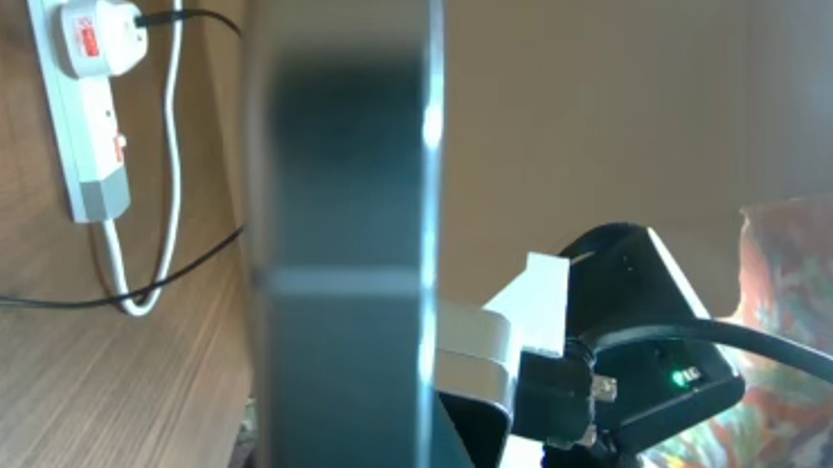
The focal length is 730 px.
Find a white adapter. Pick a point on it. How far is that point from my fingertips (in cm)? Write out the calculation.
Where the fingertips would meet: at (362, 415), depth ≈ 9.5 cm
White adapter: at (88, 34), depth ≈ 44.2 cm
Ahead = object depth - fingertip depth = 44.2 - 9.5 = 34.7 cm
Right of the fingertips ≈ -16.9 cm
Down from the fingertips ≈ -10.8 cm
Total distance = √(ahead² + right² + down²) = √(34.7² + (-16.9)² + (-10.8)²) = 40.1 cm
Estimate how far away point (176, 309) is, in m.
0.68
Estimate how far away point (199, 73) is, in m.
0.82
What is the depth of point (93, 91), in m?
0.48
